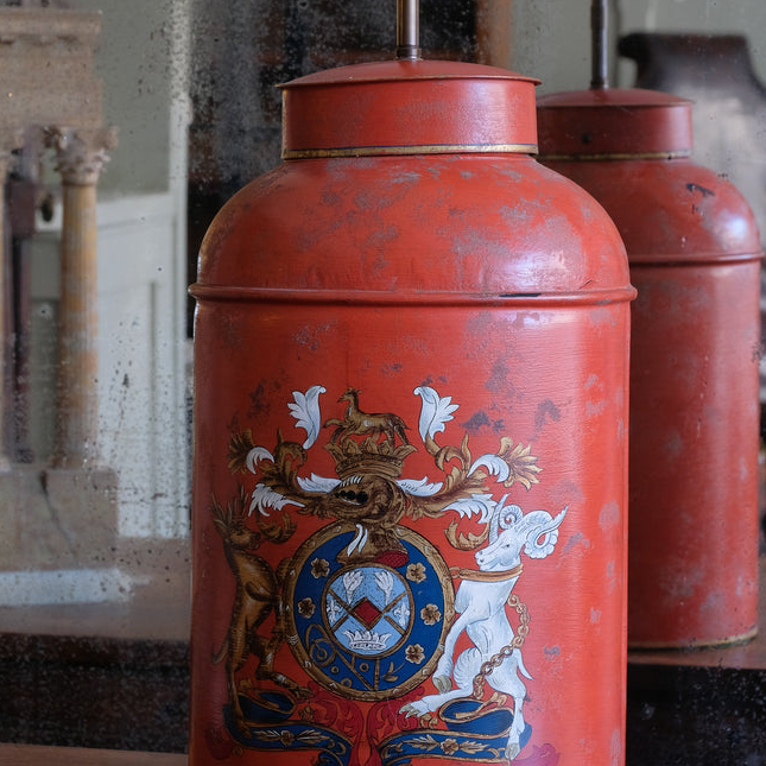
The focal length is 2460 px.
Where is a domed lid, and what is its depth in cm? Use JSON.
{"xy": [407, 109], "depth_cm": 133.8}
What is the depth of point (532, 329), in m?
1.31
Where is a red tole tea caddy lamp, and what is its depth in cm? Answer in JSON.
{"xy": [406, 460], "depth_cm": 130.5}
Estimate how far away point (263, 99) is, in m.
1.73
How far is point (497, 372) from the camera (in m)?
1.30
